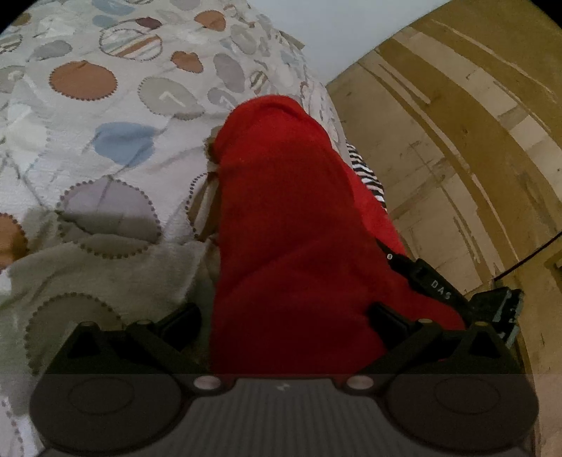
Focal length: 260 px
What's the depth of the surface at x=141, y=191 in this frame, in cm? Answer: Around 14.3 centimetres
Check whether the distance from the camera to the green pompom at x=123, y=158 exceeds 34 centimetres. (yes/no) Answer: Not in this picture
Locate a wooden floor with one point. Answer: x=456, y=140
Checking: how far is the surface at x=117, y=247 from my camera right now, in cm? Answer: Around 12.0 centimetres
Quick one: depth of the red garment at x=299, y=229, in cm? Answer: Around 14.1 centimetres
